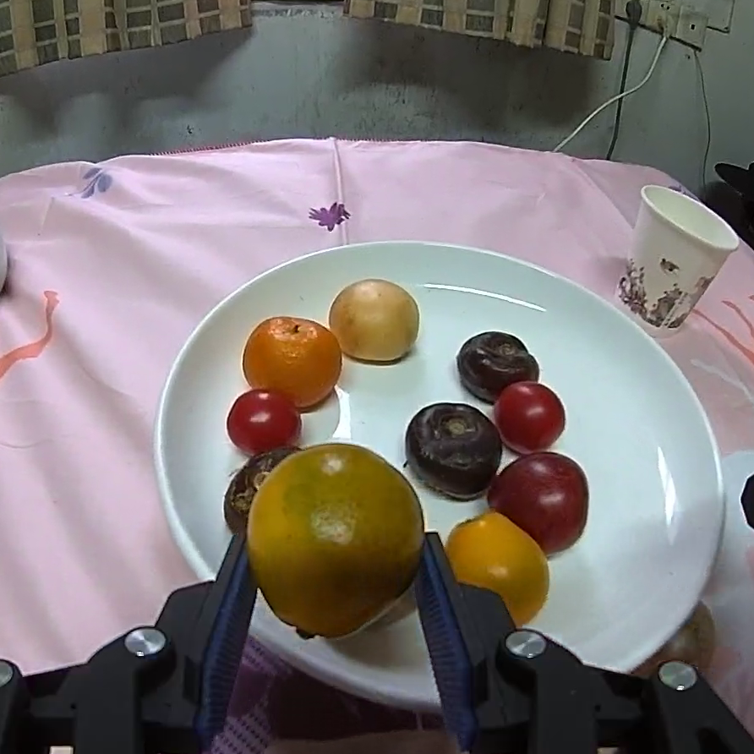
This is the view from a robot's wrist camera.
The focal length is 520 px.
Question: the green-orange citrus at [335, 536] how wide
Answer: 38 millimeters

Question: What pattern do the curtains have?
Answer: The curtains have a checked pattern.

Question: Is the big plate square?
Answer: No, the big plate is round.

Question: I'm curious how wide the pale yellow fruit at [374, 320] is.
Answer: 46 millimeters

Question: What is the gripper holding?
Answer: A greenish-orange citrus fruit.

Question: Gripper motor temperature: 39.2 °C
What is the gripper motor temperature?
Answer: The gripper motor temperature is 39.2 °C.

